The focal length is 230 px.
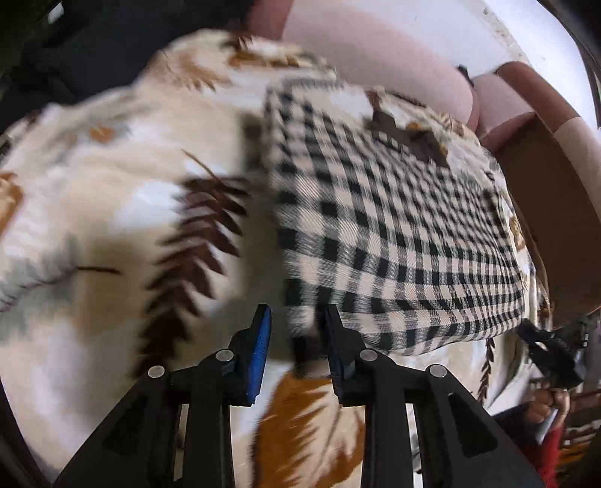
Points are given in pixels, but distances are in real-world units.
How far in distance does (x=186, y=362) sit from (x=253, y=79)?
0.392m

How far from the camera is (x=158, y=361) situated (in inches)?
4.50

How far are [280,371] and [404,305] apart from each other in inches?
3.95

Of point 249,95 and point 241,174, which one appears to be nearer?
point 241,174

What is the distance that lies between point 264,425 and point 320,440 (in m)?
0.045

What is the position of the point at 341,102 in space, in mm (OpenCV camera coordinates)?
(76, -272, 354)

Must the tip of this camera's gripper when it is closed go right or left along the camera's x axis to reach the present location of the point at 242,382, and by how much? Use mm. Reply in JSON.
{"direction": "left", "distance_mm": 19}

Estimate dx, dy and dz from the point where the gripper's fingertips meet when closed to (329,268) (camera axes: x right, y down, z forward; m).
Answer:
(0.018, -0.025, 0.001)

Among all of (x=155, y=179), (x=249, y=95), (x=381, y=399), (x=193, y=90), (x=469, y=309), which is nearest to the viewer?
(x=381, y=399)

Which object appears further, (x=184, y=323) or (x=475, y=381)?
(x=475, y=381)

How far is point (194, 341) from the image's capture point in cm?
12.9

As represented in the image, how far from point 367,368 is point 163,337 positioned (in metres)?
0.122

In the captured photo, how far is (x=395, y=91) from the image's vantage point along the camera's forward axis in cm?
47.4

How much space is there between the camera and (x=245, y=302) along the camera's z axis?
15.9 centimetres

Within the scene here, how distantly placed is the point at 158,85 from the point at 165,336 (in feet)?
1.016

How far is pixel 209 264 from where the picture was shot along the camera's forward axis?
6.24 inches

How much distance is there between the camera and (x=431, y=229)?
0.695 ft

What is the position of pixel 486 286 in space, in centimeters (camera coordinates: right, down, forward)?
(23.8, 4.5, 21.9)

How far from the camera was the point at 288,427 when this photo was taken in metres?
0.125

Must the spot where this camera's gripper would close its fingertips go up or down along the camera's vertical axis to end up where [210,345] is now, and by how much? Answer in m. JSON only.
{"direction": "down", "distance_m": 0.026}

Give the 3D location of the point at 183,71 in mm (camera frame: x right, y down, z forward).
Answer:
(-173, -269, 235)

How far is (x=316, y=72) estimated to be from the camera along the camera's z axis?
15.49 inches

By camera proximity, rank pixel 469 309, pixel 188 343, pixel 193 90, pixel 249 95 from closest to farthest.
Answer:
pixel 188 343, pixel 469 309, pixel 193 90, pixel 249 95

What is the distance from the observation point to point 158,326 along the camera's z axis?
12.3 cm

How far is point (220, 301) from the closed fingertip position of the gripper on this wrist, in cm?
5.8

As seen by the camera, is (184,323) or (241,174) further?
(241,174)

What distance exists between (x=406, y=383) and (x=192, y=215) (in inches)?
6.88
